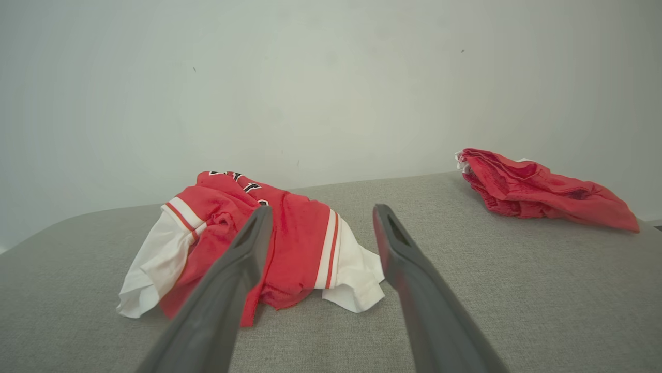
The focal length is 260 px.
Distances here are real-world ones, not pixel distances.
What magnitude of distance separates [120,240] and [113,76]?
435 millimetres

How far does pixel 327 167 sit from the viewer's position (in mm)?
630

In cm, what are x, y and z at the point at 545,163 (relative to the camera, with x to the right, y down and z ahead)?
(51.5, -10.3, 59.5)

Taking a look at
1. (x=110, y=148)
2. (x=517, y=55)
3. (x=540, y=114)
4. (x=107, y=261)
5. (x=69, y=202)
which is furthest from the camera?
(x=69, y=202)

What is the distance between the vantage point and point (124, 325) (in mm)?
241

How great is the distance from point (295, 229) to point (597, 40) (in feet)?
2.353

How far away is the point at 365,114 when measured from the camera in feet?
1.871

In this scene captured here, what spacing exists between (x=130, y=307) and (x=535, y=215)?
17.72 inches

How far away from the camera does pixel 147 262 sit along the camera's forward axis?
0.211 m

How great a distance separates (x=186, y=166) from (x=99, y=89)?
0.850 ft

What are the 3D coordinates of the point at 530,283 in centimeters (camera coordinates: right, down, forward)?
(18.3, 7.1, 22.7)

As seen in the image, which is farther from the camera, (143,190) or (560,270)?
(143,190)

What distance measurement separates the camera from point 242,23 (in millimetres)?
504

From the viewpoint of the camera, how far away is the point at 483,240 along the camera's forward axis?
0.922 feet

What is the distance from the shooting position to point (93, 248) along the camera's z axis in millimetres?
370

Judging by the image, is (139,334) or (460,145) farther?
(460,145)

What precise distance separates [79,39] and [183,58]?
9.82 inches

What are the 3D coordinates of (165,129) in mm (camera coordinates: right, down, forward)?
(-411, -188, 606)

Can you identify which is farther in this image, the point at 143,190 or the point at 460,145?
the point at 143,190

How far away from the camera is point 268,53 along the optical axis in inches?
20.72

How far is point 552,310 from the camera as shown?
20.3 cm

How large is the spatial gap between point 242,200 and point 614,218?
15.90 inches

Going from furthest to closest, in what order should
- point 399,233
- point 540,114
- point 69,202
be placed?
point 69,202 > point 540,114 > point 399,233
